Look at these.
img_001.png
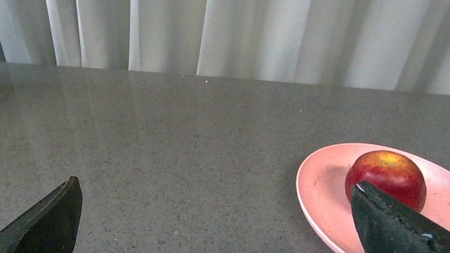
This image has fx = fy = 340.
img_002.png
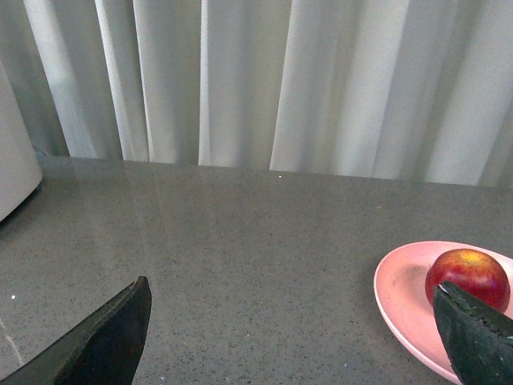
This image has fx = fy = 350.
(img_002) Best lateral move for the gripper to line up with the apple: right.
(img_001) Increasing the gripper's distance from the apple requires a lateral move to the left.
